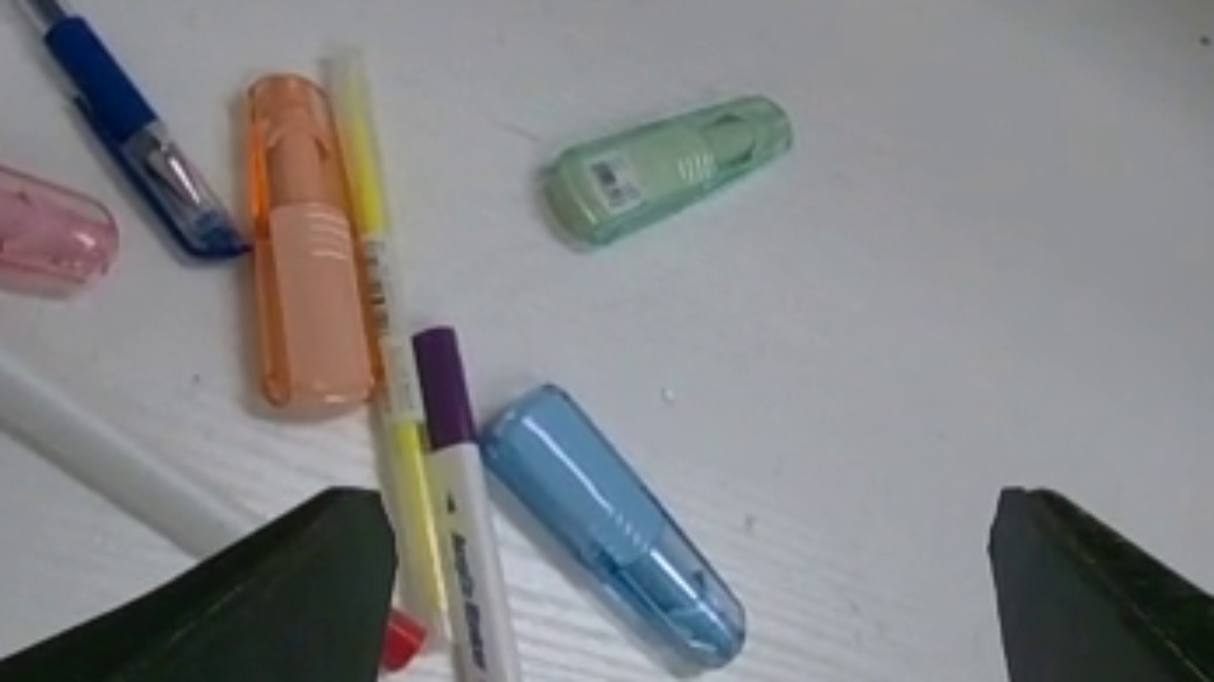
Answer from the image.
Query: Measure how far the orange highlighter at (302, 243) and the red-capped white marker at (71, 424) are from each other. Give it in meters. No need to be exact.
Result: roughly 0.06 m
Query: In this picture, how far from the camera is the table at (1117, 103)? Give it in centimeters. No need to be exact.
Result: roughly 53 cm
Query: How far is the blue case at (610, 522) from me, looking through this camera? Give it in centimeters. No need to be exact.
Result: roughly 34 cm
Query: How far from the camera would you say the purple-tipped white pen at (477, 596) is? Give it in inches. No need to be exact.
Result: roughly 13 in
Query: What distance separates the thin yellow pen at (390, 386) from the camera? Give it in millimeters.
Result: roughly 323 mm
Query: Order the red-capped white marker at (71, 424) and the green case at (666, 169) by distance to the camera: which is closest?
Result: the red-capped white marker
